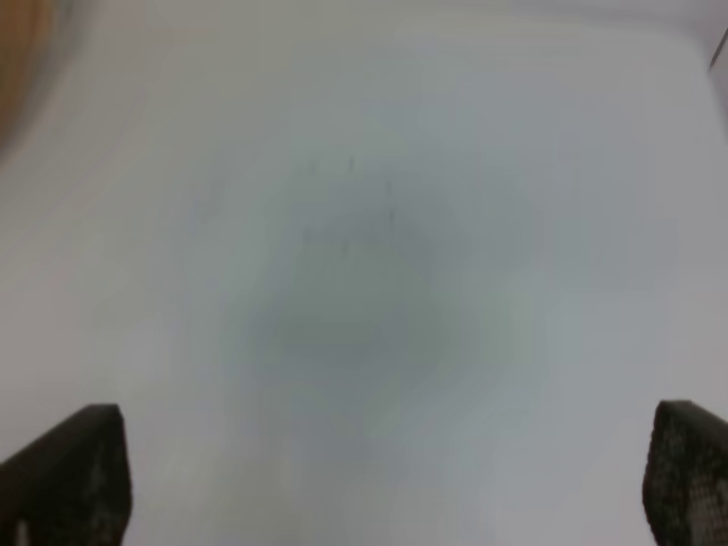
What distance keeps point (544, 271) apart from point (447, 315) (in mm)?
80

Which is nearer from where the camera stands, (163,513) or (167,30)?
(163,513)

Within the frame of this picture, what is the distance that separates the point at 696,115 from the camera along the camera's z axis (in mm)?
583

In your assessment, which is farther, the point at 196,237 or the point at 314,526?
the point at 196,237

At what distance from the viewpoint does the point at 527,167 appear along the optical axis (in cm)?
53.5

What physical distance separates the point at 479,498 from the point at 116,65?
44.1cm

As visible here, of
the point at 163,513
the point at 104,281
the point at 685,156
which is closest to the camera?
the point at 163,513

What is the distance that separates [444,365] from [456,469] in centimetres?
6.6

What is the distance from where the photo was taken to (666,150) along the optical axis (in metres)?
0.556

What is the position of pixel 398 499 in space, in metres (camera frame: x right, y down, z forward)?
(0.018, 0.123, 0.379)

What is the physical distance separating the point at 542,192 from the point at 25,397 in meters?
0.372

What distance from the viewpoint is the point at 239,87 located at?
0.568 metres

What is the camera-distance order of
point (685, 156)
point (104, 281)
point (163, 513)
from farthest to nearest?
point (685, 156)
point (104, 281)
point (163, 513)

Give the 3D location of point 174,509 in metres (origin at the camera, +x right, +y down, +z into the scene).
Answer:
(-0.101, 0.124, 0.368)

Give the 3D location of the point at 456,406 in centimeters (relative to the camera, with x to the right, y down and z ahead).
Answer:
(5.4, 7.9, 41.4)

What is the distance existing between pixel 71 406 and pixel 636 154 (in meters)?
0.444

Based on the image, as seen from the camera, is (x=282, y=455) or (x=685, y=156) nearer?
(x=282, y=455)

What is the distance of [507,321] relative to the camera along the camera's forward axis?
452mm

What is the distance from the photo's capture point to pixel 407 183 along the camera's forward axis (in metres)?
0.518

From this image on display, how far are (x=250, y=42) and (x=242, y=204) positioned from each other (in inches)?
7.23

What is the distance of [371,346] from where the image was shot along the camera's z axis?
43.4 centimetres

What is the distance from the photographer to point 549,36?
2.078ft

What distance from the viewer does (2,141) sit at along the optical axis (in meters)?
0.517
